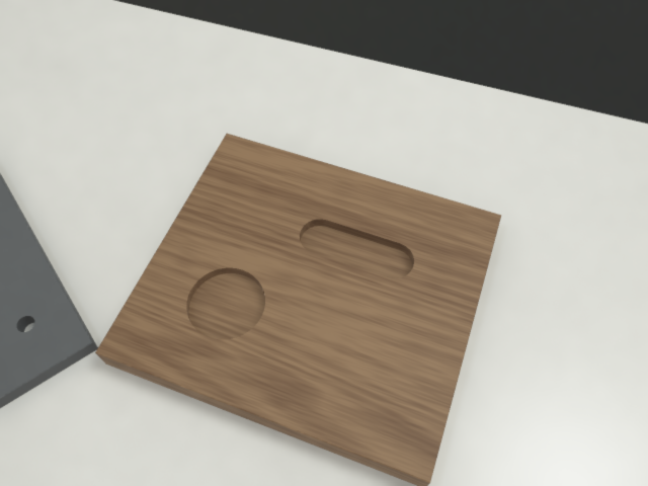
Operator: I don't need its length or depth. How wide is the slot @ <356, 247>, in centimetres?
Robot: 2.4 centimeters
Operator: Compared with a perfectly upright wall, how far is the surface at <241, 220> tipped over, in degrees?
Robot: 90 deg
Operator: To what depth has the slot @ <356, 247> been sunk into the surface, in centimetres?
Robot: 0.8 centimeters
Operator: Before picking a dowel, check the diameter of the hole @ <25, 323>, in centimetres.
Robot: 1.0 centimeters
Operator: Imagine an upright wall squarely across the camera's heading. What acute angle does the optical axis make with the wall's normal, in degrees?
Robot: 60 deg
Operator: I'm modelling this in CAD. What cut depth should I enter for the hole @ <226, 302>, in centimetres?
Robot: 0.7 centimeters
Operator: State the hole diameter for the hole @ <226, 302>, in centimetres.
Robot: 4.4 centimeters
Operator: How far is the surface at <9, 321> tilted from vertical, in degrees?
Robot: 90 deg
